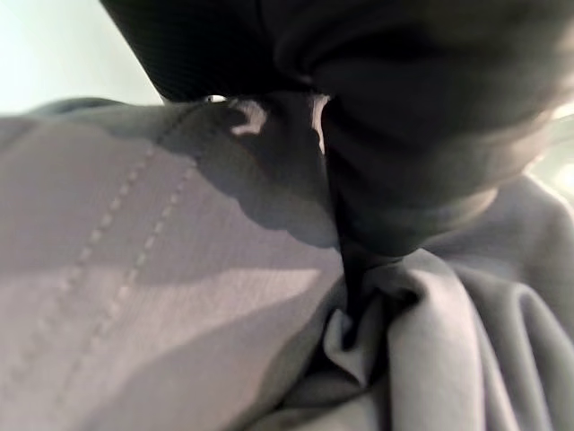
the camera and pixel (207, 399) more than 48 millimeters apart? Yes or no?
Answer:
yes
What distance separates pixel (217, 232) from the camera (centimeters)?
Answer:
7.2 centimeters
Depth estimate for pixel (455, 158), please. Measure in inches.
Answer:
2.5 inches
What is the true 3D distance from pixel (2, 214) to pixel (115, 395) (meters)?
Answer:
0.050 meters
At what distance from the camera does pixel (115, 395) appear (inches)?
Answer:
2.3 inches
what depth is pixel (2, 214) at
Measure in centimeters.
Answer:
6.5 centimeters
